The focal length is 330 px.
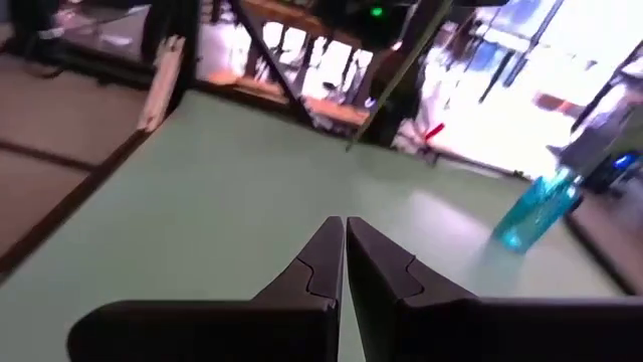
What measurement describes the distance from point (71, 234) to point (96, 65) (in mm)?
373

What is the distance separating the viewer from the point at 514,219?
1.582ft

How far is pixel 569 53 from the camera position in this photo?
146.73 inches

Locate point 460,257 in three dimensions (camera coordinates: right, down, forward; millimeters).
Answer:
(190, 109, 441)

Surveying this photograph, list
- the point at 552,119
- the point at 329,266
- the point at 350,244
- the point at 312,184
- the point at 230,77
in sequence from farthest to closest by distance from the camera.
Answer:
the point at 552,119, the point at 230,77, the point at 312,184, the point at 350,244, the point at 329,266

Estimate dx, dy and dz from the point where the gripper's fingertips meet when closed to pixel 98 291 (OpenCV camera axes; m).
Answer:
(-0.194, 0.076, 0.159)

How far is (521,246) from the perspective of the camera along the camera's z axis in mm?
486

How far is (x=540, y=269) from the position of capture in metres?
0.470

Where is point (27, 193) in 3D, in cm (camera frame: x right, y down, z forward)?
(-29.1, 1.6, 32.2)

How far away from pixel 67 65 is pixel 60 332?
480mm

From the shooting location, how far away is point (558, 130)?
3832 millimetres

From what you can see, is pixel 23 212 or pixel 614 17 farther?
pixel 614 17

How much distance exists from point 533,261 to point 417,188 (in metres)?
0.200

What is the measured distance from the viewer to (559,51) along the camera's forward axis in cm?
373.0

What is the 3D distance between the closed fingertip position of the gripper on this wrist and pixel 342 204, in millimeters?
347

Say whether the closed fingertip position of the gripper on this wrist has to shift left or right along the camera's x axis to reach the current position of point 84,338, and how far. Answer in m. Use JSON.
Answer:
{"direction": "left", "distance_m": 0.035}

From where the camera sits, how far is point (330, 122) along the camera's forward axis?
24.65 inches

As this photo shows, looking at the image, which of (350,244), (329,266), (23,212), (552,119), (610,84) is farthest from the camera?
(552,119)

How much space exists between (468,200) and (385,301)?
0.558 meters

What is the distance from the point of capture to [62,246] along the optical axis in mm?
289

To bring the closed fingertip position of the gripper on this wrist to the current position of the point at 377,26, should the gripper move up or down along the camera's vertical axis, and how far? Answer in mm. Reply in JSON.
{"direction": "up", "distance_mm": 181}

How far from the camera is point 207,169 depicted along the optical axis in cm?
43.1

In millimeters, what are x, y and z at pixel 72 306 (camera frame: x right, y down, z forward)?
(-194, 101, 254)

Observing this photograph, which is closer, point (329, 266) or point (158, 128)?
point (329, 266)

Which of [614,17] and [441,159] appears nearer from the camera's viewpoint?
[441,159]

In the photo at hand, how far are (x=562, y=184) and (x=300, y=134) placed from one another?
398 mm

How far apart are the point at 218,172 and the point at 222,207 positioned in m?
0.067
